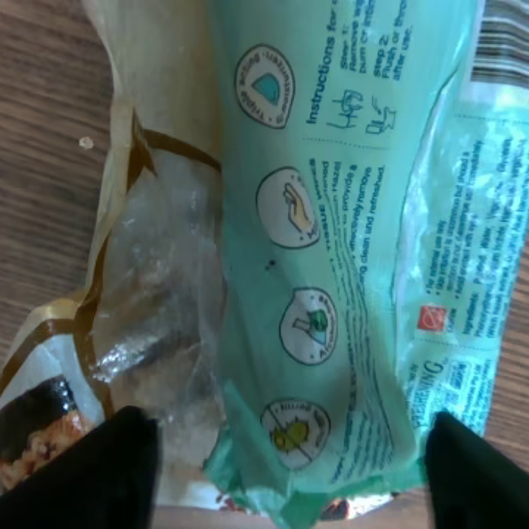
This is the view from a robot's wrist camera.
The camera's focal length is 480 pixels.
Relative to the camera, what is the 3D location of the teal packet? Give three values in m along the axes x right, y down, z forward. (0.017, -0.008, 0.091)
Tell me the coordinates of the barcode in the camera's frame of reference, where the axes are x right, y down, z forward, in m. (0.041, -0.041, 0.085)
